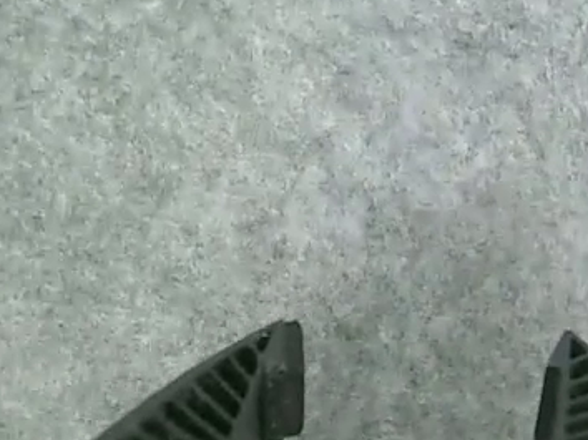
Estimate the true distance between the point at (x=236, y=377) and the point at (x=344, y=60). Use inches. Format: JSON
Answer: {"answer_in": 5.1}
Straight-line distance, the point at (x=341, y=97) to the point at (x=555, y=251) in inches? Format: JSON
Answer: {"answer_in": 3.3}
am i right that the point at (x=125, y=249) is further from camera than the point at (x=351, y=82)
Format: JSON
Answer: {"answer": false}
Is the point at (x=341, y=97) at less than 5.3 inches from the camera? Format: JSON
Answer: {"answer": false}
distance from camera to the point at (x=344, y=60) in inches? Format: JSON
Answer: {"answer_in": 8.7}
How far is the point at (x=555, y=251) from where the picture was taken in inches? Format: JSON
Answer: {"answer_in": 9.1}
